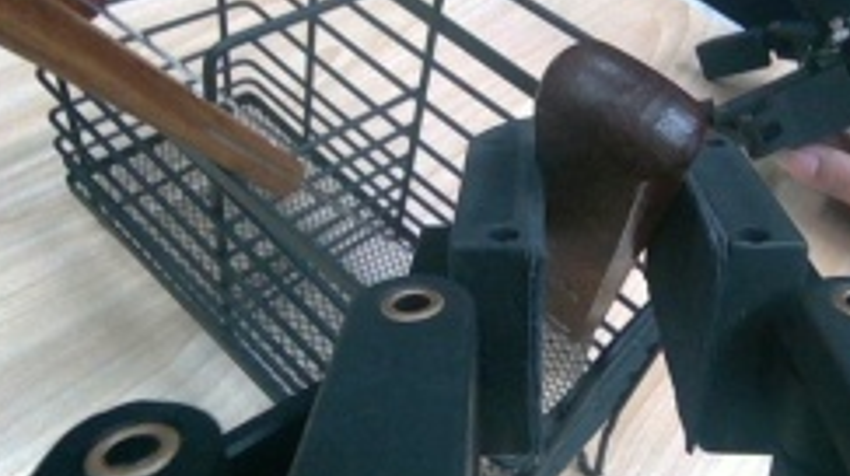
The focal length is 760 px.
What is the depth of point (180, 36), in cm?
38.6
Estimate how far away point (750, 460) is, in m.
0.286
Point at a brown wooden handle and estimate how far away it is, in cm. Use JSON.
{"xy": [620, 124], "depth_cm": 8.5}
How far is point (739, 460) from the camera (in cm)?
28.5
